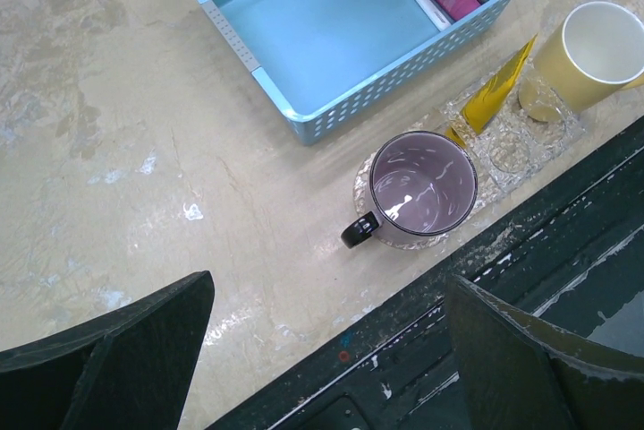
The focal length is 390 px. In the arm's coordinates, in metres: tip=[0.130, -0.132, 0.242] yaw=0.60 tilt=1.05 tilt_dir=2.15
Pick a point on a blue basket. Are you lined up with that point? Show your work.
Blue basket: at (329, 53)
Spot straight below the gripper: (327, 292)
Error right in the picture ≈ -0.003 m
Error up in the picture ≈ 0.260 m
Picture right, in the arm's axes = (cos(yaw), sin(yaw)) = (cos(0.60), sin(0.60)) = (0.825, 0.565)
Picture up, in the arm's axes = (-sin(yaw), cos(yaw)) = (-0.565, 0.825)
Move = error right × picture right + error up × picture up = -0.003 × (0.825, 0.565) + 0.260 × (-0.565, 0.825) = (-0.149, 0.213) m
Goal = tip + move = (0.130, -0.132) + (-0.149, 0.213) = (-0.019, 0.081) m
Length of the move = √((-0.149)² + 0.213²) = 0.260 m
Lined up (within 0.02 m)? 0.260 ≥ 0.02, so no
